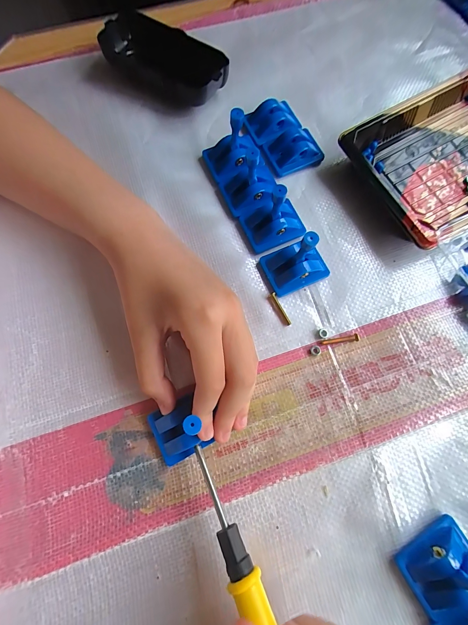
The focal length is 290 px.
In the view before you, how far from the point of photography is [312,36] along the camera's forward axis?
288 millimetres

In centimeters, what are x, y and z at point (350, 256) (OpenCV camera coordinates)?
(9.1, -4.3, 22.6)

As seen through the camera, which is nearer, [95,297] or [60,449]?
[60,449]

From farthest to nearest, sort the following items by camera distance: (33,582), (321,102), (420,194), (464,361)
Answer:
(321,102), (420,194), (464,361), (33,582)

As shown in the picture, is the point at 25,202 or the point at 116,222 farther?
the point at 25,202

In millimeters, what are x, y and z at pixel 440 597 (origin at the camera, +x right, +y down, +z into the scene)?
(114, 157, 159)

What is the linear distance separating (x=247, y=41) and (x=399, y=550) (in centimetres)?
43.6

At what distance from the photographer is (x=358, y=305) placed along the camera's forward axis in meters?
0.215

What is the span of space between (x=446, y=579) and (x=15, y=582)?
238mm

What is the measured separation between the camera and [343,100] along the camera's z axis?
0.274 meters

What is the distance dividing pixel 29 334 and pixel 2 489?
96 mm

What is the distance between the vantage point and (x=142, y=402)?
19.4 cm

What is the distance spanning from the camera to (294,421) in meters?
0.192

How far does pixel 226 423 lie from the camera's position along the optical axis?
17.3 cm

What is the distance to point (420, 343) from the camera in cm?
20.6

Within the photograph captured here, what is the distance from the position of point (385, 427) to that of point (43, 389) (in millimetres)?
226

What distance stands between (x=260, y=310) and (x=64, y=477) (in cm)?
16.4

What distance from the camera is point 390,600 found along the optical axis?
0.166 m

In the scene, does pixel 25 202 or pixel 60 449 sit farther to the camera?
pixel 25 202

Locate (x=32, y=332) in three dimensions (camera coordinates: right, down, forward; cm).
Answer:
(-14.1, 1.4, 20.2)

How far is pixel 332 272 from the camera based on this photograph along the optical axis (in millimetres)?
221

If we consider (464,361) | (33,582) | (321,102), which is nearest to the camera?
(33,582)

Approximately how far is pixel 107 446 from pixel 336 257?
0.687 ft
